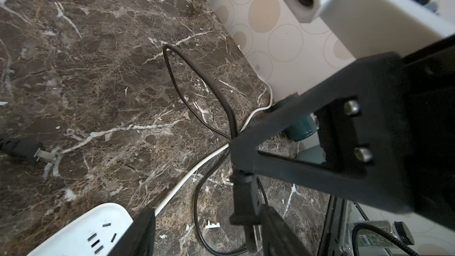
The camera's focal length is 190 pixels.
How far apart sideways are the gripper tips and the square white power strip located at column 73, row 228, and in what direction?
Seen from the wrist camera, the square white power strip located at column 73, row 228 is offset from the fingertips by 12.4 cm to the left.

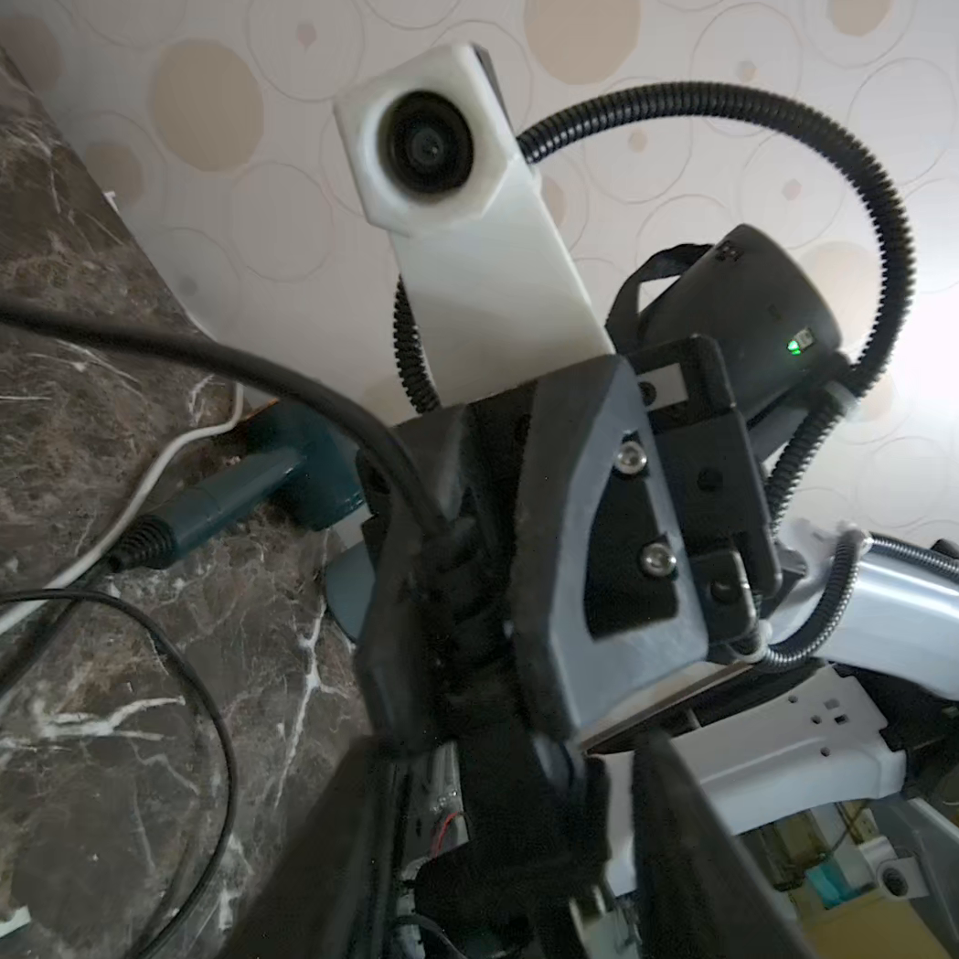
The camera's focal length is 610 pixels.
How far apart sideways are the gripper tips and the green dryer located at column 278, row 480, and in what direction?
Seen from the wrist camera, the green dryer located at column 278, row 480 is offset from the fingertips by 17.4 cm to the left.

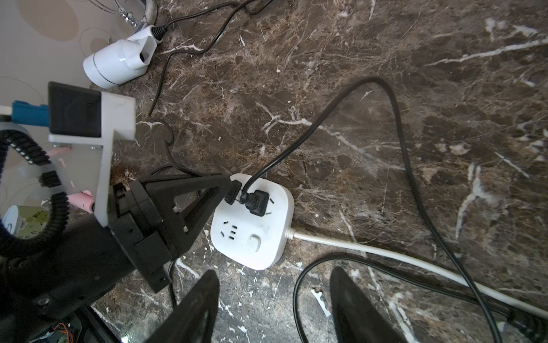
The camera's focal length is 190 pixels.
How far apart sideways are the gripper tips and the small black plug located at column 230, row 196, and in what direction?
Seen from the wrist camera, the small black plug located at column 230, row 196 is offset from the fingertips by 5.1 cm to the left.

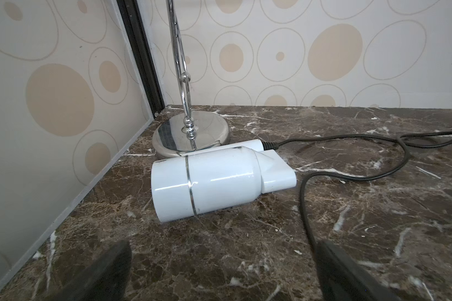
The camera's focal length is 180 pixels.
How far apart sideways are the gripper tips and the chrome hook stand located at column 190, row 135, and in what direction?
Seen from the wrist camera, the chrome hook stand located at column 190, row 135 is offset from the fingertips by 5.9 cm to the left.

